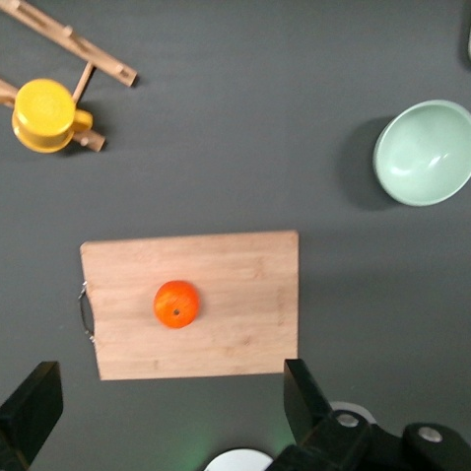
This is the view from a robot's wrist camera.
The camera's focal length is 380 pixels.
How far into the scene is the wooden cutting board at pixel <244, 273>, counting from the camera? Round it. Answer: 0.59 meters
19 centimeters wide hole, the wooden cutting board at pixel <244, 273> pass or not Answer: no
